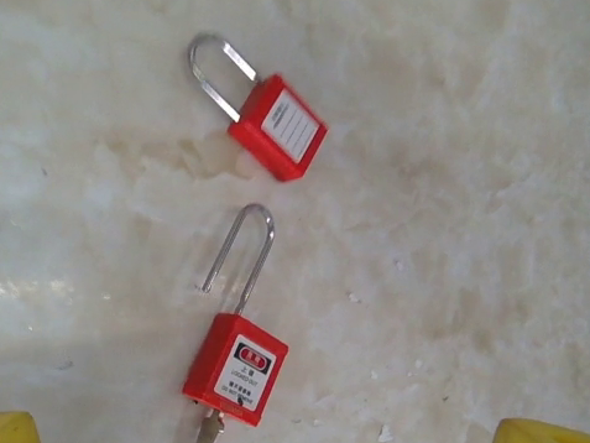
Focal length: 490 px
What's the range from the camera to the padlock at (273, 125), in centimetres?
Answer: 25.8 centimetres
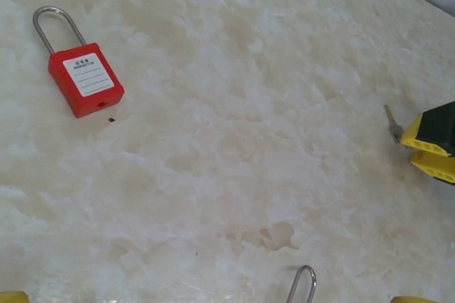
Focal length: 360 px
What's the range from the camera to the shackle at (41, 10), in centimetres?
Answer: 27.5 centimetres
